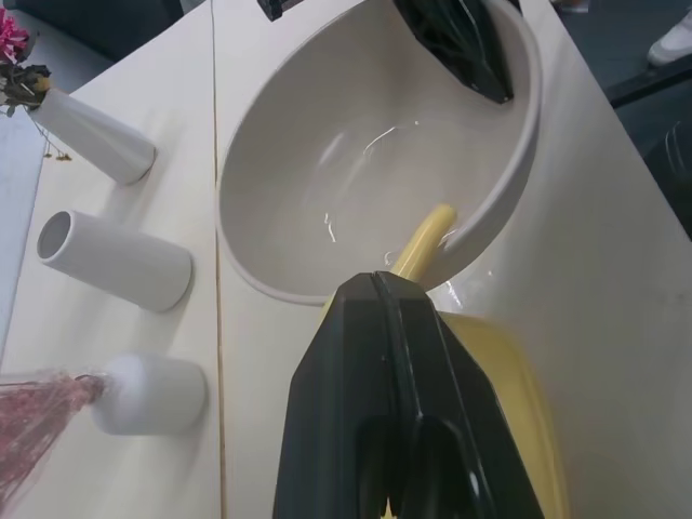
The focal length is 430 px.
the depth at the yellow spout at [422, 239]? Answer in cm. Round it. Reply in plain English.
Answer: As far as I can tell, the yellow spout at [422, 239] is 12 cm from the camera.
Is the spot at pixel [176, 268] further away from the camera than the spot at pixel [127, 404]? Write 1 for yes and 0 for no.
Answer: 1
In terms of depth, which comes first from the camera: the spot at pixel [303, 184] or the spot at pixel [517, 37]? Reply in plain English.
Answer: In the depth comparison of the spot at pixel [303, 184] and the spot at pixel [517, 37], the closer one is the spot at pixel [517, 37].
